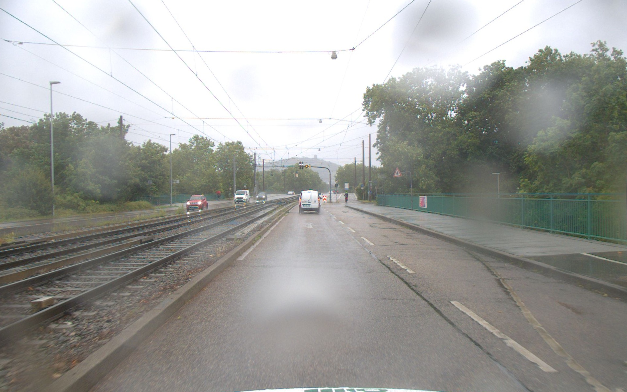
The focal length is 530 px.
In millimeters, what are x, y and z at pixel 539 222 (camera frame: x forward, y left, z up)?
(19265, -8072, -1029)

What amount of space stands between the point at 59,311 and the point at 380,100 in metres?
59.3

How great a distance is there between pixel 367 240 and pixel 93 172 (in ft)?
108

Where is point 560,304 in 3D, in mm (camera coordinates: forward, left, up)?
(7644, -3505, -1544)

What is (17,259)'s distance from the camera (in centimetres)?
1342

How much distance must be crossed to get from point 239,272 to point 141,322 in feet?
15.2

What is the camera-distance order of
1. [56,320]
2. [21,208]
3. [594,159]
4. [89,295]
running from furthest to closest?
[21,208] > [594,159] > [89,295] > [56,320]

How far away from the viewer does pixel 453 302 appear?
25.1ft

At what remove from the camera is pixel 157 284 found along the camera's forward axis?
9142mm

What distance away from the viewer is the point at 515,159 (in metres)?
62.2

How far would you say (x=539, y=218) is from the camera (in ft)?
63.2

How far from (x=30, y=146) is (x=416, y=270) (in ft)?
211

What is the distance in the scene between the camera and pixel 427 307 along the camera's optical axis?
7195 mm

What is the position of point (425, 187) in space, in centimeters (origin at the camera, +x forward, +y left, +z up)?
(5281, -1066, 49)

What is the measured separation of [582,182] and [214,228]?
15.7 m

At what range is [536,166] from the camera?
2137cm

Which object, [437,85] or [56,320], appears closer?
[56,320]

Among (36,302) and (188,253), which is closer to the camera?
(36,302)

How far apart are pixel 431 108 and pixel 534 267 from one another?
5474cm

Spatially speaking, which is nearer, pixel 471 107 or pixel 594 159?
pixel 594 159

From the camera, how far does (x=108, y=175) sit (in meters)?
46.5

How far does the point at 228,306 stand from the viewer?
7.18m

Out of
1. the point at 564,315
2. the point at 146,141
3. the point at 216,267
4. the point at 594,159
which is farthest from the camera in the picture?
the point at 146,141
